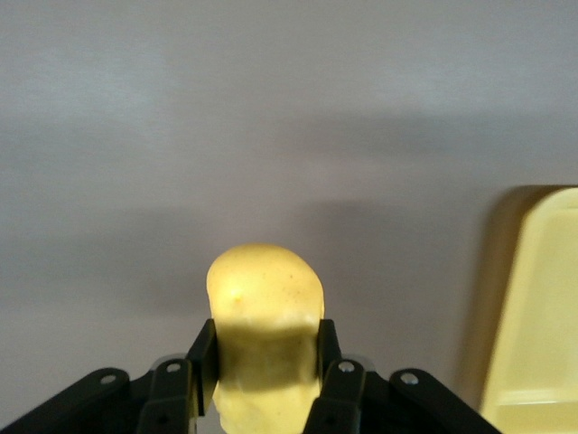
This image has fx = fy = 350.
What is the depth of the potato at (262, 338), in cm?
13.9
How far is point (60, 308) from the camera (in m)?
0.283
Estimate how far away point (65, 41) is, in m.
0.234
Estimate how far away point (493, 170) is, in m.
0.283
